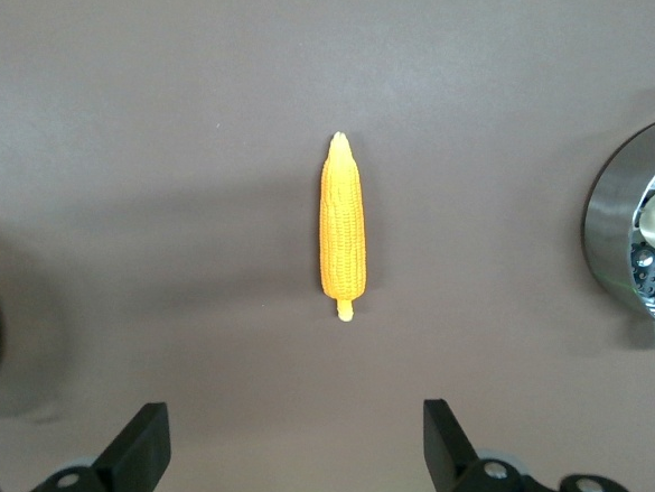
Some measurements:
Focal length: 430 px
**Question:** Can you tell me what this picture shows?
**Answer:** A yellow toy-like ear of corn lies on a plain grey surface, with a round metal container partly visible at the right and two dark gripper fingers at the bottom.

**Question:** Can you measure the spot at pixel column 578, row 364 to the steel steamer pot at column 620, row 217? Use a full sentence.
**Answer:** The spot at pixel column 578, row 364 and the steel steamer pot at column 620, row 217 sit about 21.2 centimeters from each other.

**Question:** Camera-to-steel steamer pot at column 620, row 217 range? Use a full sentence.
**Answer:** The range from the camera to the steel steamer pot at column 620, row 217 is 43.9 centimeters.

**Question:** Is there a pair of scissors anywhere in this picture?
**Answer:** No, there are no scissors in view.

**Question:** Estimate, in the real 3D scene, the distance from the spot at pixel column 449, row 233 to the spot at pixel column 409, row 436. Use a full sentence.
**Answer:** The straight-line distance between the spot at pixel column 449, row 233 and the spot at pixel column 409, row 436 is 28.0 centimeters.

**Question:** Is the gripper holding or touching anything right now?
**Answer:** No, nothing.

